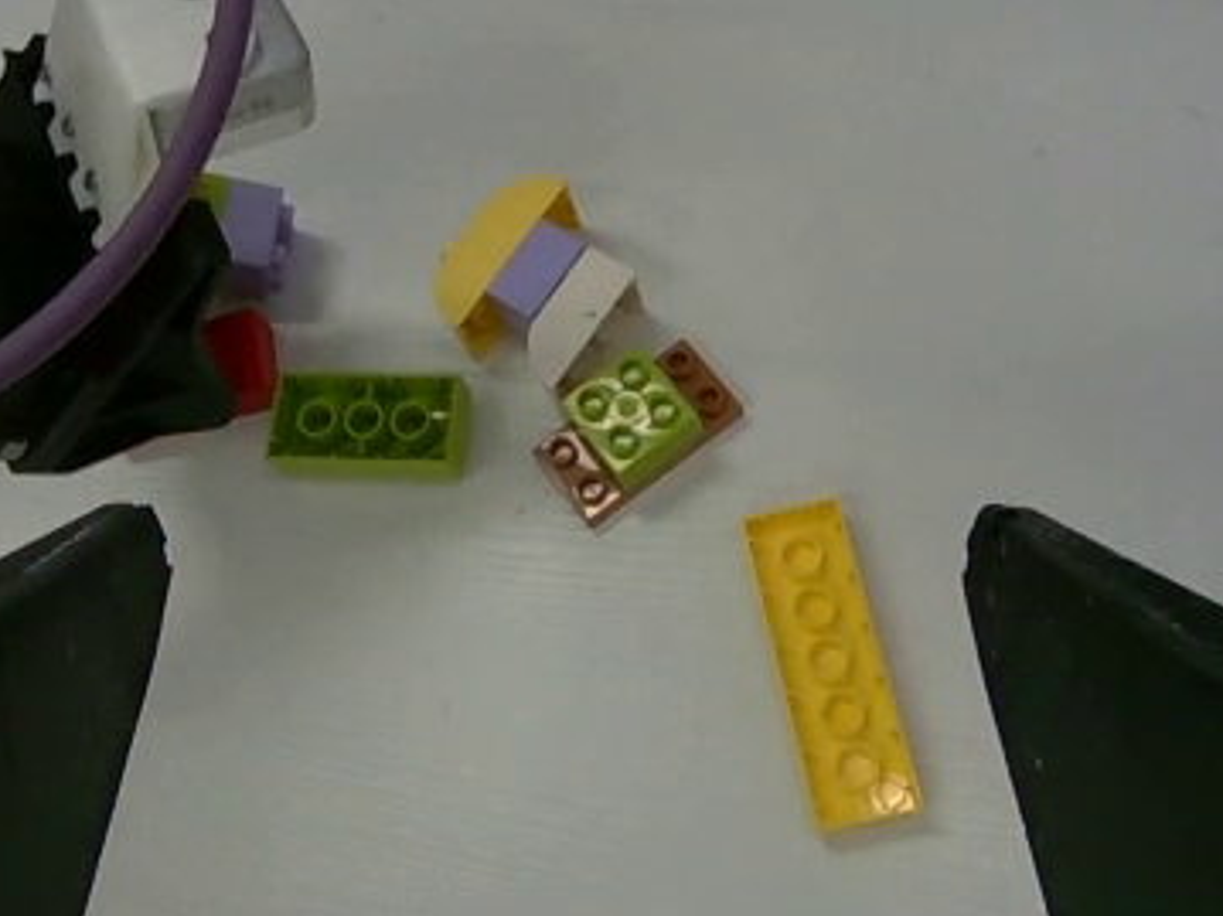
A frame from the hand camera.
If the yellow lego near (860, 774) slid steadily rightward across the picture while the lime green brick near (400, 427) stayed put, would their side-to-side gap shrink at first?
no
If a tool sweeps the lime green brick near (400, 427) rightward in the camera image, does the lime green brick near (400, 427) get closer to the yellow lego near (860, 774)?
yes
